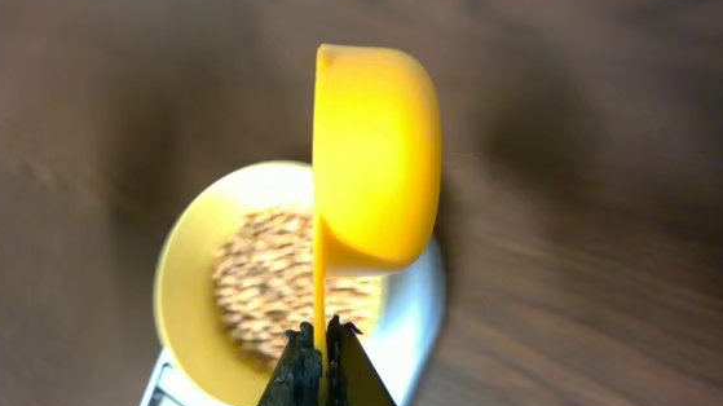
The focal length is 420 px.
> How far forward along the approach axis does the bright yellow scoop located at (377, 136) sit relative to the gripper's fingertips?
21 millimeters
> how much do i slide the jaws over and up or down so they're lined up on the bright yellow scoop located at (377, 136)
15 millimeters right, 48 millimeters up
